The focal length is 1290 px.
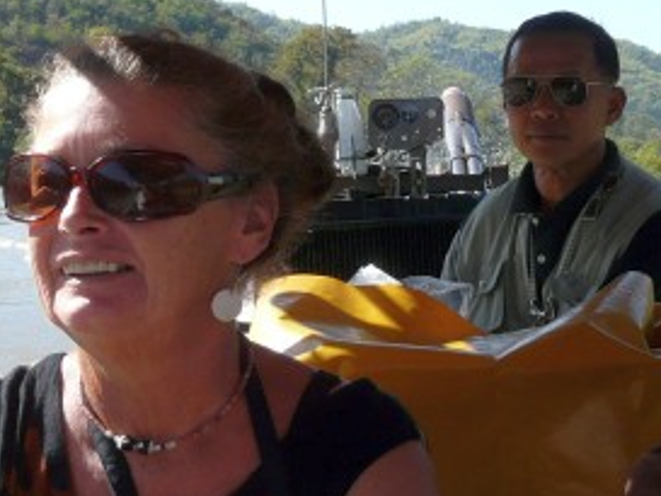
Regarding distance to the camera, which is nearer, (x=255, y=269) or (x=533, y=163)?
(x=255, y=269)

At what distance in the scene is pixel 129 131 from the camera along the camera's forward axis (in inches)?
59.2

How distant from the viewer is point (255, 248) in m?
1.62

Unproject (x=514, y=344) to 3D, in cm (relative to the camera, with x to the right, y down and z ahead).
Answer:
(25, 13, 175)

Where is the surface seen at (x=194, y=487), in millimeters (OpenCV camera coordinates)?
(-148, 267, 1495)

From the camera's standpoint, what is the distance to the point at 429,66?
58.9 metres

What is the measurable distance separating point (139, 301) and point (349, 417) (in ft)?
0.88

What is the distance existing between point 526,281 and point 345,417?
141 cm

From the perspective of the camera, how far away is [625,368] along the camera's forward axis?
1703 millimetres

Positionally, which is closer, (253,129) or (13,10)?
(253,129)

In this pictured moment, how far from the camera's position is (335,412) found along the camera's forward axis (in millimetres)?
1492

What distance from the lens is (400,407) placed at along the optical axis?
1514mm

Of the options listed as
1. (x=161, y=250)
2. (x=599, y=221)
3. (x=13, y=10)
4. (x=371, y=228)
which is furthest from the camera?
(x=13, y=10)

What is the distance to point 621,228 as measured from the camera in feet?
8.51

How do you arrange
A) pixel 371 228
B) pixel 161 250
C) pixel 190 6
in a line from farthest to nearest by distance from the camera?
pixel 190 6 → pixel 371 228 → pixel 161 250

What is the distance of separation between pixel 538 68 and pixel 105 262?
157cm

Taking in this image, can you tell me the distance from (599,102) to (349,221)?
7.55 feet

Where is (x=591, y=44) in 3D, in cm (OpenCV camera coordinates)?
(59, -46, 284)

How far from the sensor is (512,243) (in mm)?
2916

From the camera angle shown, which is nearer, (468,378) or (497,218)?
(468,378)

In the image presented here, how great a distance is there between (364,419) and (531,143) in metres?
1.46

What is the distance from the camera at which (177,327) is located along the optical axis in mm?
1506

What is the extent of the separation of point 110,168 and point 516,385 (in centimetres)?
61
